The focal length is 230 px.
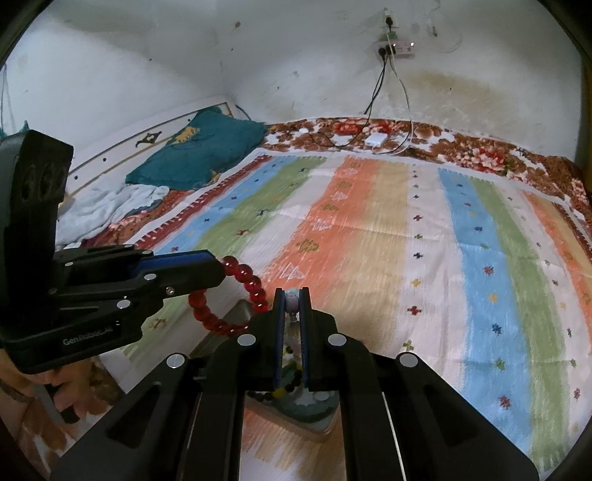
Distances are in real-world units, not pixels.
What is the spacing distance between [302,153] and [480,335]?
80.3 cm

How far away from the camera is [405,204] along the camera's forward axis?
47.7cm

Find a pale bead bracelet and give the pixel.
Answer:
[292, 304]

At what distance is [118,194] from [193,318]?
630 mm

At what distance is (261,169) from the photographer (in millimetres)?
752

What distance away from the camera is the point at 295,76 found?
0.957 meters

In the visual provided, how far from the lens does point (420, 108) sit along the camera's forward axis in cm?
79.9

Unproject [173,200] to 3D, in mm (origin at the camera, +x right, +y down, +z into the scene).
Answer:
(-394, -130, 654)

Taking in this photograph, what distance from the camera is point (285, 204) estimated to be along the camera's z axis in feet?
1.742

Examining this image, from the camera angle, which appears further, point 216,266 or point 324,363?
point 216,266

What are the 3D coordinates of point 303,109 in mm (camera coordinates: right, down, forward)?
(39, -691, 1067)

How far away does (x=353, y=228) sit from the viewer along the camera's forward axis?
43.1cm

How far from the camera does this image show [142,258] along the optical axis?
0.127 meters

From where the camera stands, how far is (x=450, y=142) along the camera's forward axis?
719 mm

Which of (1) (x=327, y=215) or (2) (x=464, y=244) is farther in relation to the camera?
(1) (x=327, y=215)

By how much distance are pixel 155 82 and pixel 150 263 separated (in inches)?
45.51

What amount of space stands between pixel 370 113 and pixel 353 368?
1.137m

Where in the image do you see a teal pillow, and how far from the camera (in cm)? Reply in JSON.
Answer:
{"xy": [199, 151], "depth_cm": 76.1}

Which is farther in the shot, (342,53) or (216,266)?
(342,53)
